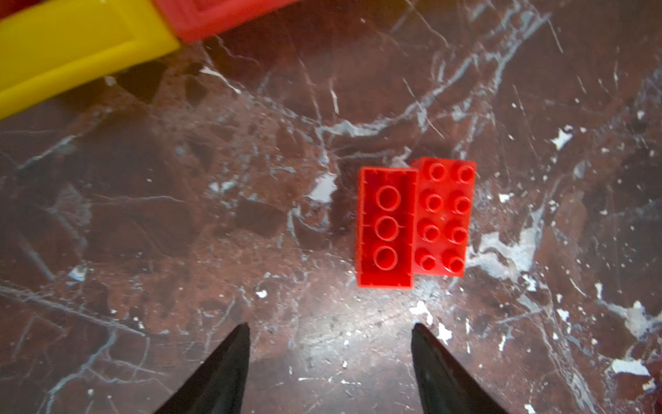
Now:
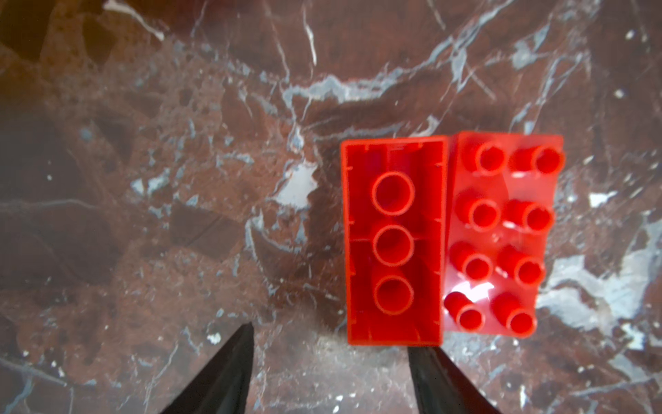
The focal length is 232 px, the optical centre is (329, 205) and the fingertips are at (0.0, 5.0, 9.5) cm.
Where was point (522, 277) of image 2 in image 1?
[456, 238]
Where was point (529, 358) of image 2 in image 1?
[470, 300]
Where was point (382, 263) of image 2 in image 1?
[380, 238]
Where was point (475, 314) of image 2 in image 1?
[431, 260]
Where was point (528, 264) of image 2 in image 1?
[459, 231]
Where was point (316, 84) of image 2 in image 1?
[337, 125]
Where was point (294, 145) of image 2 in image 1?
[322, 162]
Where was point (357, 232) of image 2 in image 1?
[366, 220]
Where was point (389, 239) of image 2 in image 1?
[384, 225]
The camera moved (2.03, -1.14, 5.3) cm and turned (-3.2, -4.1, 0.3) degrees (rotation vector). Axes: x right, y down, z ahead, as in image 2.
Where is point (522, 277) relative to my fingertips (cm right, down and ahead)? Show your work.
Match in image 1: (456, 238)
Lens distortion: small
Corrected for the turn = (456, 238) rotated by (3.2, 4.1, -0.3) degrees = (478, 225)
Parallax in y = 225 - 277 = -52 px
Pixels from centre = 225 - 205 = 20 px
Depth = (focal length × move down - pixels from centre × move ahead) / parallax = (232 × (-1.14) - 20 × 5.3) / (-52) = (-264.48 - 106) / (-52) = -370.48 / (-52) = 7.1 cm
Right of the camera = (x - centre x) × depth / focal length = (522 - 329) × 7.1 / 232 = 5.9 cm
Down from the camera = (y - centre y) × depth / focal length = (277 - 205) × 7.1 / 232 = 2.2 cm
Offset = (right, down, depth) - fingertips = (5.9, 2.2, 7.1) - (0.0, 5.0, 9.5) = (5.9, -2.8, -2.4) cm
Would closing now pinch that exact spot? no
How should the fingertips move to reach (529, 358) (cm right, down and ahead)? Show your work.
Match in image 1: (470, 300)
Lens distortion: small
Corrected for the turn = (470, 300) rotated by (3.2, 4.1, -0.3) degrees = (491, 288)
Parallax in y = 288 - 358 = -70 px
Pixels from centre = 288 - 205 = 83 px
Depth = (focal length × move down - pixels from centre × move ahead) / parallax = (232 × (-1.14) - 83 × 5.3) / (-70) = (-264.48 - 439.9) / (-70) = -704.38 / (-70) = 10.1 cm
Right of the camera ≈ 8.7 cm
Down from the camera ≈ 6.3 cm
Offset = (right, down, depth) - fingertips = (8.7, 6.3, 10.1) - (0.0, 5.0, 9.5) = (8.7, 1.3, 0.6) cm
Would closing now pinch that exact spot? no
